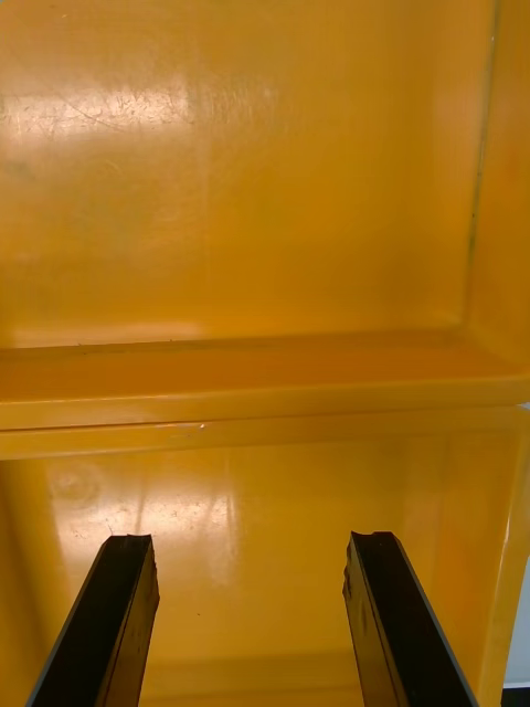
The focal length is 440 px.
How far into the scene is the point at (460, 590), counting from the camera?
About 28.4 centimetres.
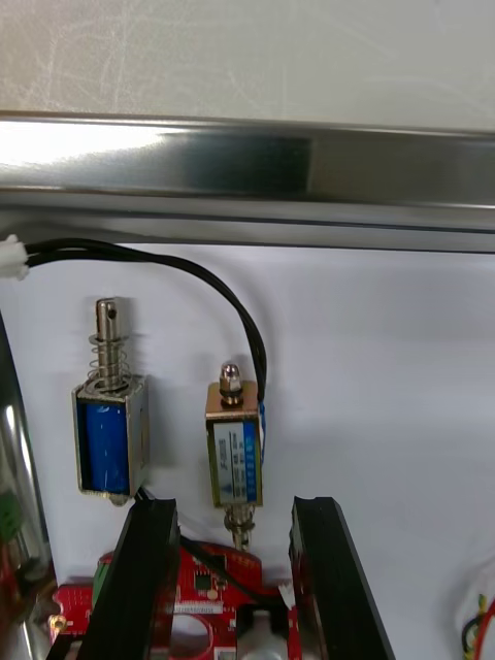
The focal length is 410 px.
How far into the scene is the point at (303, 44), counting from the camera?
About 8.5 centimetres.
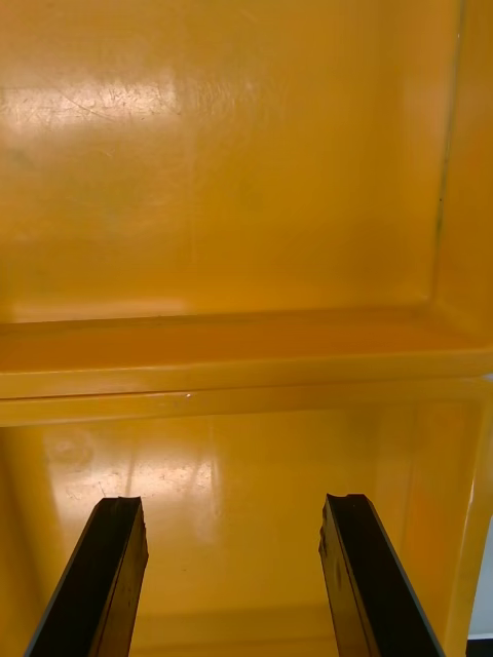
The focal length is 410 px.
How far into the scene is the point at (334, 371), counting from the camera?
About 20.4 centimetres.
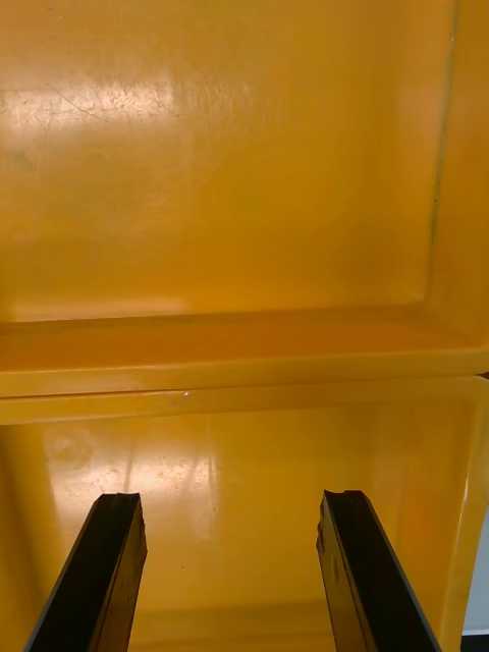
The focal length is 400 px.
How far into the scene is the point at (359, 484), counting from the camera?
About 30.5 centimetres.
